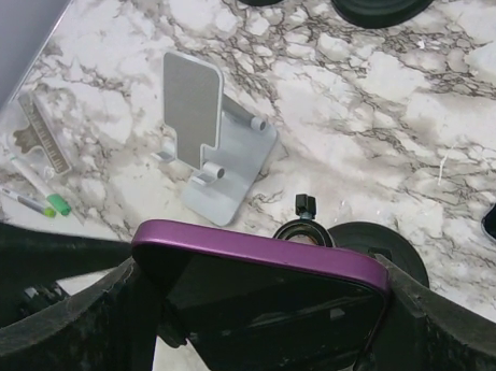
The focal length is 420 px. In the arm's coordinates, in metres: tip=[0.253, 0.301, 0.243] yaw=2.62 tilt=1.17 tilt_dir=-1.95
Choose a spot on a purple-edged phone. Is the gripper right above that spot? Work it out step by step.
Purple-edged phone: at (275, 313)
Spot straight below the gripper: (264, 264)
Offset right in the image ≈ 0.009 m
Offset up in the image ≈ -0.018 m
Image right, in the arm's axes = (cos(yaw), sin(yaw)) = (cos(2.62), sin(2.62)) = (-0.867, 0.498)
Image up, in the arm's axes = (-sin(yaw), cos(yaw)) = (-0.498, -0.867)
Move = offset right · image right + offset up · image up = 0.009 · (-0.867, 0.498) + (-0.018) · (-0.498, -0.867) = (0.001, 0.020) m
Goal = tip + move = (0.253, 0.301) + (0.001, 0.020) = (0.254, 0.321) m
Length of the move = √(0.001² + 0.020²) = 0.02002 m
Lined up (within 0.02 m)? 0.02002 ≥ 0.02, so no
